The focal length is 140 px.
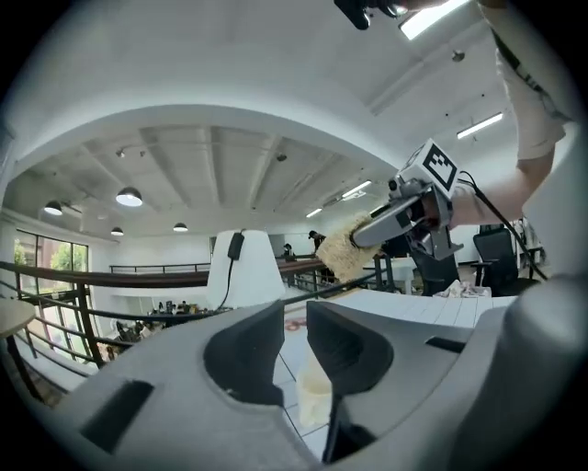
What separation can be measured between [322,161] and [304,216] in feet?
13.252

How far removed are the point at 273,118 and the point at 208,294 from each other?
135.3cm

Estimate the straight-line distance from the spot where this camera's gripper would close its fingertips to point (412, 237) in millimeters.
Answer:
202

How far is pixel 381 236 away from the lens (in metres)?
0.155

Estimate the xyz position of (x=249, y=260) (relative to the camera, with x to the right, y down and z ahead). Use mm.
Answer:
(-103, 62, 306)

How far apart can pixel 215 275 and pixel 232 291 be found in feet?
0.213

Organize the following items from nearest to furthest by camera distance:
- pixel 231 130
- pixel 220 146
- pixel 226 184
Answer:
1. pixel 231 130
2. pixel 220 146
3. pixel 226 184

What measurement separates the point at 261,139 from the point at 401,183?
12.035ft

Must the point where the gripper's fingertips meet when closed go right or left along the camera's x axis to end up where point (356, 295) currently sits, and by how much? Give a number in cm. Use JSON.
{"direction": "right", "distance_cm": 37.3}

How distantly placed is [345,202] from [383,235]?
21.543ft

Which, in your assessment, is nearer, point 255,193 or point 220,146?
point 220,146

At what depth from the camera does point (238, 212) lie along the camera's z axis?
646.5 cm

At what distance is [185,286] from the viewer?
0.589 m

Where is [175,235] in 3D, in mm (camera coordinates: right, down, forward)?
(-5344, 93, 5148)

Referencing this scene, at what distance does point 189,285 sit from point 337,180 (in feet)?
17.135

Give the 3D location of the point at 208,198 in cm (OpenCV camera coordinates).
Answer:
(-364.8, -151.2, 522.5)

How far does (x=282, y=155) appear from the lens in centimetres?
253.2

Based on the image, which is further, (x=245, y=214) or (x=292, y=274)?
(x=245, y=214)

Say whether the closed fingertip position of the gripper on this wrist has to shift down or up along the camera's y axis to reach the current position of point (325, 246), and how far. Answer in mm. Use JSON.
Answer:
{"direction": "up", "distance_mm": 38}

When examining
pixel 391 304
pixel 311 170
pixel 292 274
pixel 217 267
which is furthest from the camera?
pixel 311 170

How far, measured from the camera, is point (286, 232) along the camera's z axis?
278.78 inches

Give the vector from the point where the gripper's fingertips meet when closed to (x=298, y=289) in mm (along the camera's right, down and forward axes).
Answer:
(101, 1521, 3661)

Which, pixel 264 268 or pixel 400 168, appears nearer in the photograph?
pixel 264 268

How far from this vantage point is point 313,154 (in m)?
3.575

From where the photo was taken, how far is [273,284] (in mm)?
327

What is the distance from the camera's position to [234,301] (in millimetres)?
261

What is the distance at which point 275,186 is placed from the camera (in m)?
5.113
